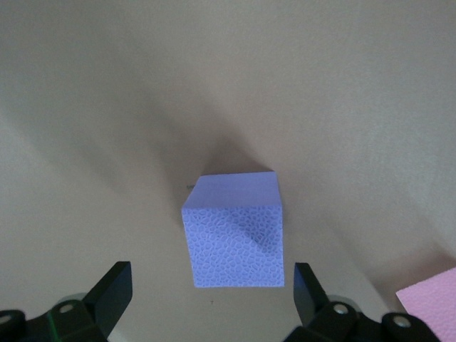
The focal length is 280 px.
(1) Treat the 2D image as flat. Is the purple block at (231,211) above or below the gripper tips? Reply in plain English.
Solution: In the 2D image, the purple block at (231,211) is above the gripper tips.
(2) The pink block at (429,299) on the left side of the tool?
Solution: No.
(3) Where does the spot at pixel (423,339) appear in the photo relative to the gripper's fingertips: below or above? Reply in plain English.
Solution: The spot at pixel (423,339) appears below the gripper's fingertips in the photo.
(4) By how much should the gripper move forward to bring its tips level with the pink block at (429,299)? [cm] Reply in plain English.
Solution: Looking down the gripper's axis, the fingertips are behind the pink block at (429,299) by 5.3 cm.
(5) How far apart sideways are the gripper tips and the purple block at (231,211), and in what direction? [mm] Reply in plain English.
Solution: The side-to-side move that centers the gripper on the purple block at (231,211) is 11 mm to the right.
